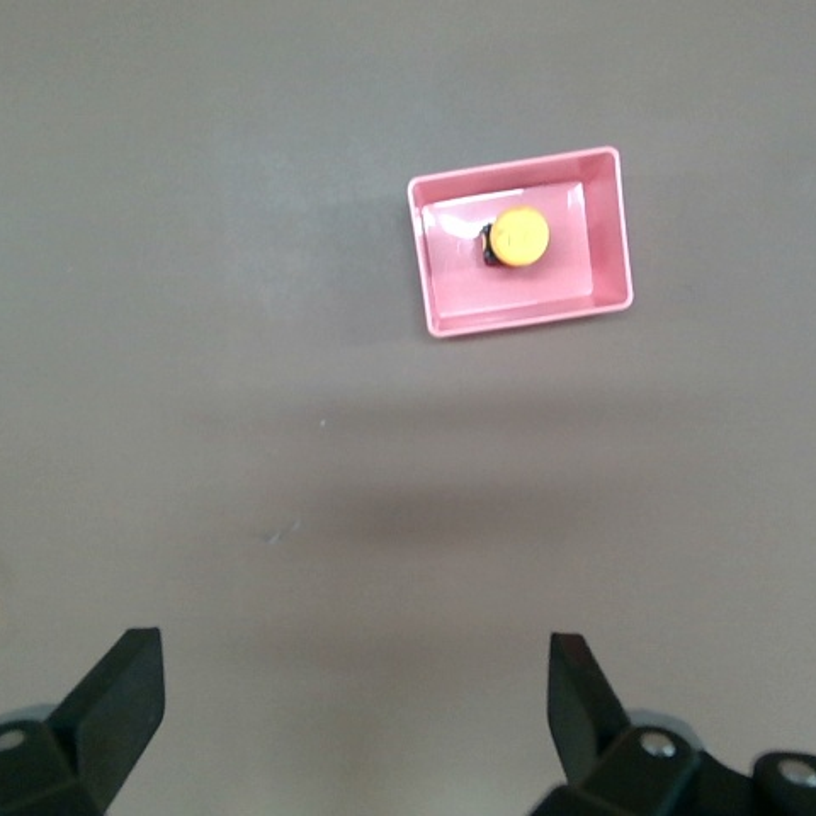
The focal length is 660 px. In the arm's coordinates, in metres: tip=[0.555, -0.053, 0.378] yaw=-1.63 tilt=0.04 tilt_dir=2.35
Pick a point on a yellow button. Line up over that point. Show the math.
Yellow button: pixel (521, 230)
Spot straight below the gripper: (399, 416)
Offset right in the picture ~ 0.084 m
Offset up in the picture ~ 0.138 m
Picture right, in the arm's axes = (cos(yaw), sin(yaw)) = (cos(-1.63), sin(-1.63)) = (-0.059, -0.998)
Picture up, in the arm's axes = (-sin(yaw), cos(yaw)) = (0.998, -0.059)
Move = offset right * picture right + offset up * picture up = 0.084 * (-0.059, -0.998) + 0.138 * (0.998, -0.059) = (0.133, -0.092) m
Goal = tip + move = (0.555, -0.053) + (0.133, -0.092) = (0.688, -0.145) m
Distance to move = sqrt(0.133**2 + (-0.092)**2) = 0.162 m
Already lined up (within 0.02 m)? 0.162 >= 0.02, so no
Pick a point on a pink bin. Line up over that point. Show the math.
Pink bin: pixel (580, 279)
Spot straight below the gripper: (399, 416)
Offset right in the picture ~ 0.144 m
Offset up in the picture ~ 0.110 m
Picture right, in the arm's axes = (cos(yaw), sin(yaw)) = (cos(-1.63), sin(-1.63)) = (-0.059, -0.998)
Picture up, in the arm's axes = (-sin(yaw), cos(yaw)) = (0.998, -0.059)
Move = offset right * picture right + offset up * picture up = 0.144 * (-0.059, -0.998) + 0.110 * (0.998, -0.059) = (0.101, -0.150) m
Goal = tip + move = (0.555, -0.053) + (0.101, -0.150) = (0.656, -0.203) m
Distance to move = sqrt(0.101**2 + (-0.150)**2) = 0.181 m
Already lined up (within 0.02 m)? 0.181 >= 0.02, so no
